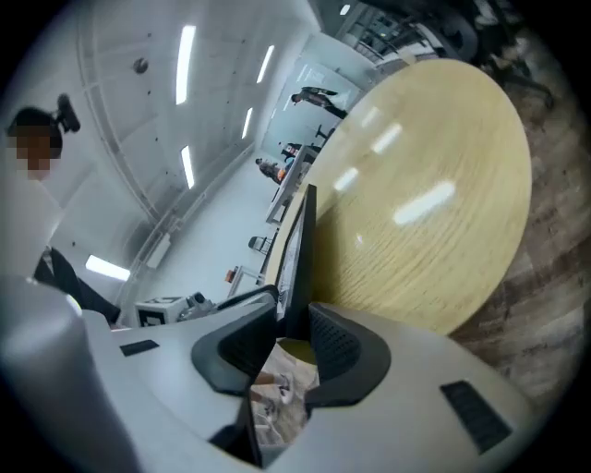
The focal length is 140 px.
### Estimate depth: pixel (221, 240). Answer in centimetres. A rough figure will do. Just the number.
421

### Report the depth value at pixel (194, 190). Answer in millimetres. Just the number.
3988

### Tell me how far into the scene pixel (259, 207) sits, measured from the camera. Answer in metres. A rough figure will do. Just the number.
5.22

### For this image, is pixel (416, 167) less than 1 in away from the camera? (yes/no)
No.

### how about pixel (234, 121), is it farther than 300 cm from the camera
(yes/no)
Yes.

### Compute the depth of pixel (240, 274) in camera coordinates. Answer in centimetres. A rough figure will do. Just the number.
247

